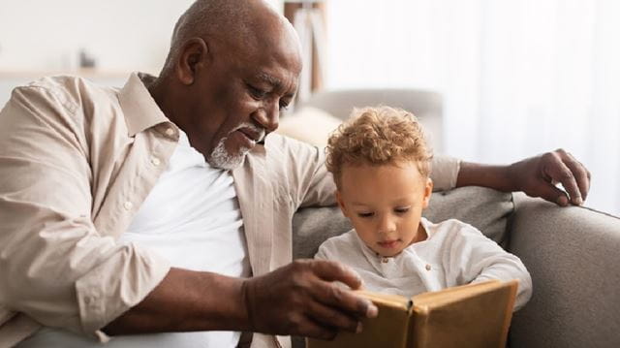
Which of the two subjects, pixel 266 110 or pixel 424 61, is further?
pixel 424 61

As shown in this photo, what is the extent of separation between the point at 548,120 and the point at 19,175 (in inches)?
101

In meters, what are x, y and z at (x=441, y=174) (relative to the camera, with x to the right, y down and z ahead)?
(0.32, 0.00, 1.60)

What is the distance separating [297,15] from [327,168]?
2.80m

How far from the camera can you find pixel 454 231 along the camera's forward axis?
1.38 metres

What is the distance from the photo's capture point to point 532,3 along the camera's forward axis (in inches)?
119

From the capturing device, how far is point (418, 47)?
3.61m

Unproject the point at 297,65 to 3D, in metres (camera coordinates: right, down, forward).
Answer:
(-0.03, -0.23, 1.38)

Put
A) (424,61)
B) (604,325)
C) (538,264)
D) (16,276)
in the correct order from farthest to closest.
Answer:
1. (424,61)
2. (538,264)
3. (604,325)
4. (16,276)

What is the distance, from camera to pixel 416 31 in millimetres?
3604

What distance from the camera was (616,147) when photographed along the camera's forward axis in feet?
9.16

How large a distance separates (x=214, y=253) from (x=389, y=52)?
263 centimetres

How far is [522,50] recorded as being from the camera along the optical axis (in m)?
3.09

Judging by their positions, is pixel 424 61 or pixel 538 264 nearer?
pixel 538 264

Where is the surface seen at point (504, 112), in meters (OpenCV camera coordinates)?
(0.95, -0.30, 3.25)

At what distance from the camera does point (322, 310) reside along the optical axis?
2.93ft

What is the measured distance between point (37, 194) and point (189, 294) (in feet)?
0.93

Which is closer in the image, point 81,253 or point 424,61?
point 81,253

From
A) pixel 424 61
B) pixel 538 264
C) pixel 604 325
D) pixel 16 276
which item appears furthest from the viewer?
pixel 424 61

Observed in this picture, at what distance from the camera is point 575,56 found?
288cm

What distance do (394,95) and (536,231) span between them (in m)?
1.37

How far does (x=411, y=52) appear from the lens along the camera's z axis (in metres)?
3.64

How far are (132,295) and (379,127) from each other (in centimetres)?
60
